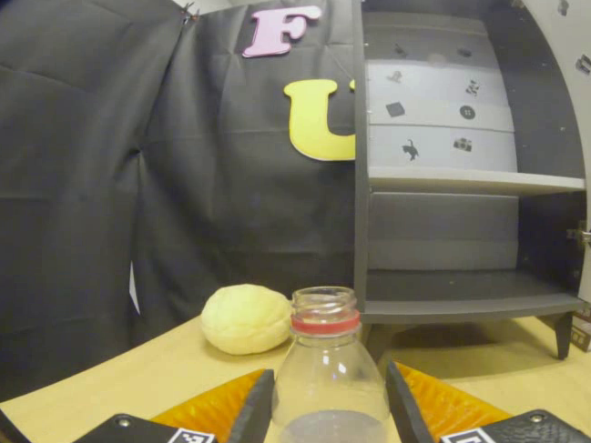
Q: How far does the camera sit from the yellow ball seen at x=247, y=318?
A: 49.3 cm.
Q: Which is the far one, the point at x=385, y=137 or the point at x=209, y=271?
A: The point at x=209, y=271.
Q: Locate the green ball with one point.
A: Not in the image.
